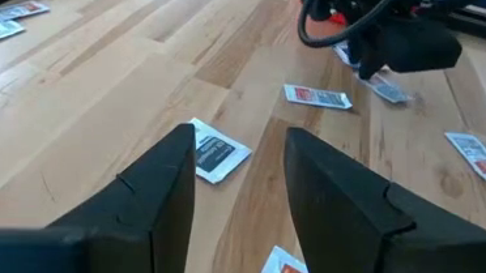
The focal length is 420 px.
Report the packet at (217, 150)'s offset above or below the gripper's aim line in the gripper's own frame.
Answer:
down by 11.0 cm
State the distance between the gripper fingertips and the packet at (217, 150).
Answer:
22.2 cm
